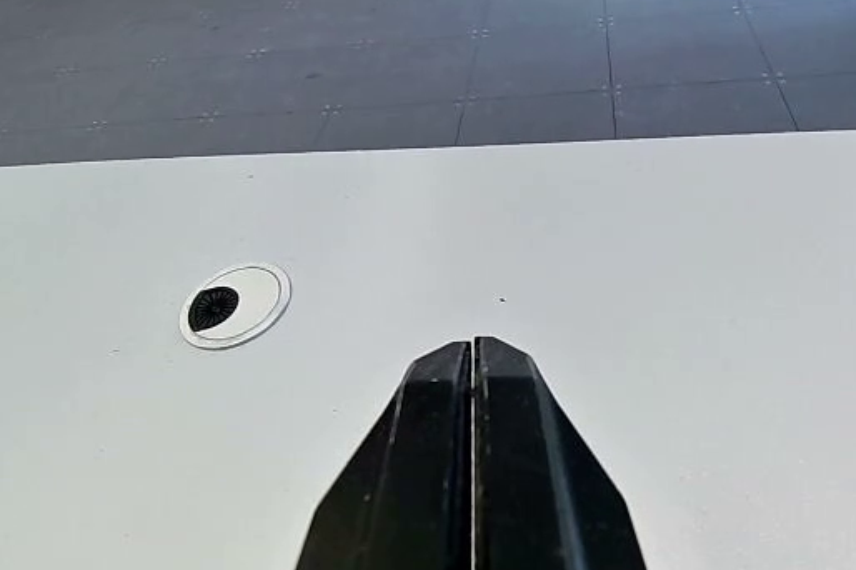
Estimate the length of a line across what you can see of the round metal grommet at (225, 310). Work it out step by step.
Actual span ≈ 6.3 cm
Edges: (181, 332), (288, 279)
Apparent span = √((288 − 181)² + (332 − 279)²) = 119 px
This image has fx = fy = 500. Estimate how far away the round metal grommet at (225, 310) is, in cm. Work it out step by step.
Depth = focal length × actual span ÷ apparent span = 500 × 6.3 ÷ 119 = 26.5 cm
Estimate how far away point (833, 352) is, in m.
0.212
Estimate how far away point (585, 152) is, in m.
0.313
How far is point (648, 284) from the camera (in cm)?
24.7
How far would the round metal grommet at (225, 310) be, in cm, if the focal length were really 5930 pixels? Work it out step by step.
Depth = focal length × actual span ÷ apparent span = 5930 × 6.3 ÷ 119 = 313.9 cm
